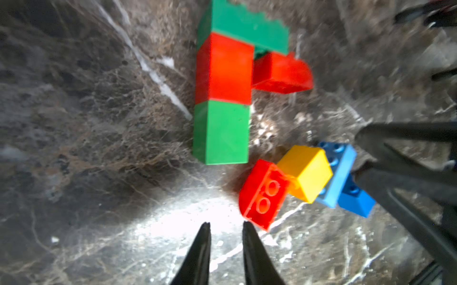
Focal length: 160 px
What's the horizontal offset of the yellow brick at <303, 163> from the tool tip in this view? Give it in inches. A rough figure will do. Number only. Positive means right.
+3
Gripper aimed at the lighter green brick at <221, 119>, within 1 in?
nope
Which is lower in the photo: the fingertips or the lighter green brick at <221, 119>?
the fingertips
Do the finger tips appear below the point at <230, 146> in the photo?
yep
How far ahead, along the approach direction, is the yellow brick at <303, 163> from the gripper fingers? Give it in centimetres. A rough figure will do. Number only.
6
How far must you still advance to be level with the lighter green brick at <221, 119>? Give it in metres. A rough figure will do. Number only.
0.03
